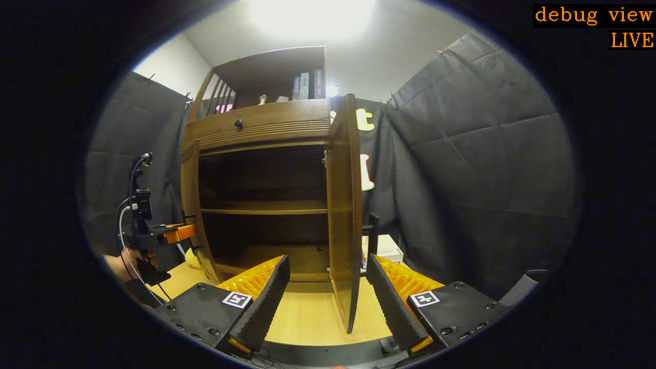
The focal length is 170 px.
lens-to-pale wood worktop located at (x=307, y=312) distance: 0.395m.
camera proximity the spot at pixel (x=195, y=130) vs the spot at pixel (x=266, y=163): The spot at pixel (x=195, y=130).
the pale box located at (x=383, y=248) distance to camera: 0.669m.
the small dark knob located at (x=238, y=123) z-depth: 0.425m.
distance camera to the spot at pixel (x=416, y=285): 0.081m.
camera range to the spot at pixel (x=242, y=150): 0.457m.
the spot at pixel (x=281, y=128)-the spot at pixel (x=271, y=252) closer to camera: The spot at pixel (x=281, y=128).
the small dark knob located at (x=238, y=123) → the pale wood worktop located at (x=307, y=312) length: 0.734m.
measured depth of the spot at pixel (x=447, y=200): 0.668m.
